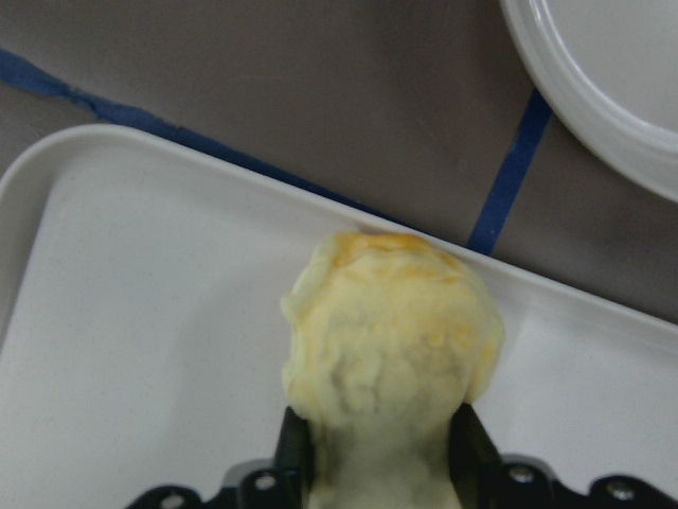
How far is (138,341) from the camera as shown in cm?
16.6

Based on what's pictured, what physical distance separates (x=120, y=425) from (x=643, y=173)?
7.67 inches

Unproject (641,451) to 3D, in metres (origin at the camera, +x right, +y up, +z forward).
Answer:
(0.120, -0.078, 0.195)

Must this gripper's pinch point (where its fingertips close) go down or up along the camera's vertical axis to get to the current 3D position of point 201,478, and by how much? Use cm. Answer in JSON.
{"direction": "down", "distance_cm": 2.2}

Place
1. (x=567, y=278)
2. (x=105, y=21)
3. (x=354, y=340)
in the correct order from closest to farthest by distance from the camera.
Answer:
(x=354, y=340)
(x=105, y=21)
(x=567, y=278)

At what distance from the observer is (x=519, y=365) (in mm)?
185

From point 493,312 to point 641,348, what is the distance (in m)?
0.084

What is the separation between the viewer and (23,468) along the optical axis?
6.52 inches

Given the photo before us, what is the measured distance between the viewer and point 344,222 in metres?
0.169

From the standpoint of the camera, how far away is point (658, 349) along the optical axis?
19.2 cm

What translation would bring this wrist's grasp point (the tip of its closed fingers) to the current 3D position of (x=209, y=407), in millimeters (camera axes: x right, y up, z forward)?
(-58, 4, 12)

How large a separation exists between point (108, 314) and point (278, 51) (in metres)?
0.104

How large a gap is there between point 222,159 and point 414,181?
6.6cm

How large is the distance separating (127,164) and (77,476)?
0.108m

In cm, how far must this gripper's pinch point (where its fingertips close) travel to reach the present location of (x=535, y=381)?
6.8

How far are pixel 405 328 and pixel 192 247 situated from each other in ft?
0.254

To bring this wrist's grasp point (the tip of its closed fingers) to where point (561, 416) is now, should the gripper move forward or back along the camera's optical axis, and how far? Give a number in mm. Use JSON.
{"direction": "forward", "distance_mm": 29}

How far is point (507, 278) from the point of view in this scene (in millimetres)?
176

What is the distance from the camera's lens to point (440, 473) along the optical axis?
5.32 inches

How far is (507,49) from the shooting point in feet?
0.567

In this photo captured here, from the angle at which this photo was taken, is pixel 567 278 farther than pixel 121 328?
Yes

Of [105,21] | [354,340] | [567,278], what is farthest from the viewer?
[567,278]

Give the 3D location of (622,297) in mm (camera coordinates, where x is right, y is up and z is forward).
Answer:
(108, -16, 189)

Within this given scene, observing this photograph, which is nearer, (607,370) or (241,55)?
(241,55)

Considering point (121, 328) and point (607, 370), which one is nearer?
point (121, 328)

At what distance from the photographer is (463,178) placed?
176mm

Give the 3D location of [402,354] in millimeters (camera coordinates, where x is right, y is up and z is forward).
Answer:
(16, -27, 134)
